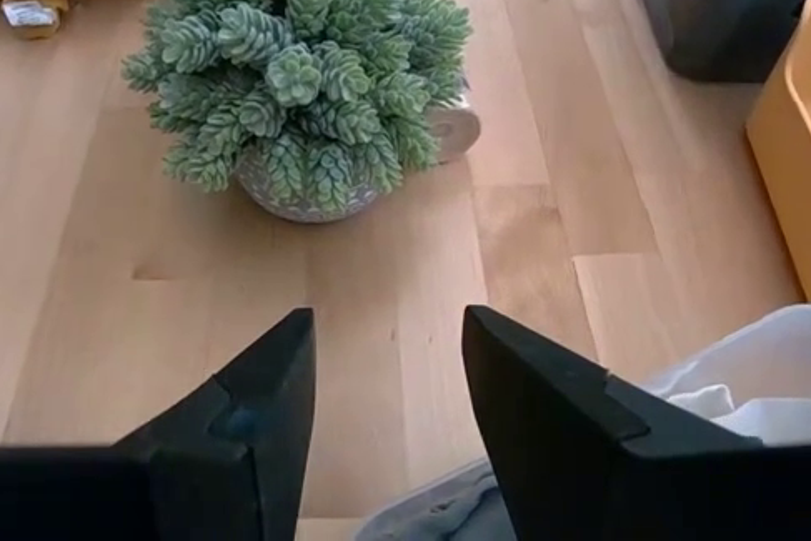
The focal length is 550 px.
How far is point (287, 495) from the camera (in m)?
0.076
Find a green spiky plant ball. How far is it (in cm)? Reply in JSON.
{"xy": [297, 60], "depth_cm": 19.2}
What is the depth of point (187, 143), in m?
0.252
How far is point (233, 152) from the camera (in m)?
0.239
